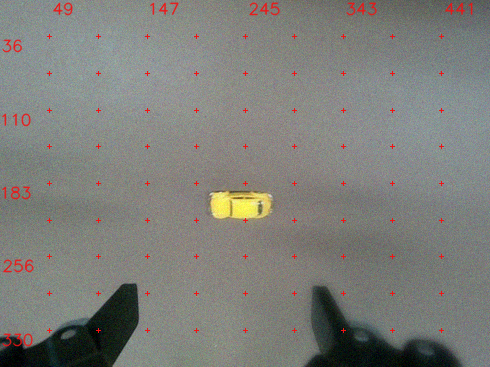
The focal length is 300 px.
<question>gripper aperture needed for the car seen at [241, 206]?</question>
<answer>I'd put it at 4.8 cm.</answer>
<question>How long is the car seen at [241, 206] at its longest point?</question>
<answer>Approximately 11.0 cm.</answer>
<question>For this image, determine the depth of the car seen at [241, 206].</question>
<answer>The car seen at [241, 206] sits about 49.9 cm away.</answer>
